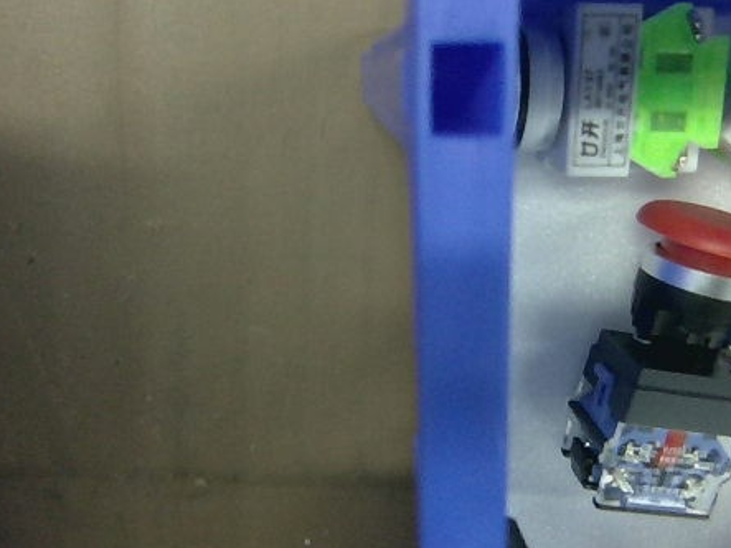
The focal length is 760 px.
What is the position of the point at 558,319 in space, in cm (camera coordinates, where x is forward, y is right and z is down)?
(23.1, 5.9, 1.4)

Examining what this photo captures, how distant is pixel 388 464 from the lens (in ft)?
0.860

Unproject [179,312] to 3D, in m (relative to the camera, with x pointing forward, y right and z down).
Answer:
(0.246, -0.059, 0.012)

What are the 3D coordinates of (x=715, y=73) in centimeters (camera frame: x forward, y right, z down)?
(18.2, 8.5, -4.9)

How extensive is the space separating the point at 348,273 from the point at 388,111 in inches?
2.06

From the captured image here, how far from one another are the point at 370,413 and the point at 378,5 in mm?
129

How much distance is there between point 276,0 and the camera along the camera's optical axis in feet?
0.725

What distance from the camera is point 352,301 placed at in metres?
0.246

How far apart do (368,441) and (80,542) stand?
0.349 ft

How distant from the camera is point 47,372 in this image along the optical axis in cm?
25.1

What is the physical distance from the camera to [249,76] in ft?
0.743

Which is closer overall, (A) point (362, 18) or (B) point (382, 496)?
(A) point (362, 18)

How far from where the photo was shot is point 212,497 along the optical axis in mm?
265

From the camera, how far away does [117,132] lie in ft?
0.758

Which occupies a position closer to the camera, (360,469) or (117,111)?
(117,111)

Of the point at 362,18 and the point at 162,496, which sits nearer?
the point at 362,18

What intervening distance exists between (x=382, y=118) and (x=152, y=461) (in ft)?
0.451

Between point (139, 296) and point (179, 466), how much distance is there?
2.40 inches

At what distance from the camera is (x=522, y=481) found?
24.6 cm

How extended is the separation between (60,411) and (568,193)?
176 mm

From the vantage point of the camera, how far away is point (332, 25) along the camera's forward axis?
0.223 m
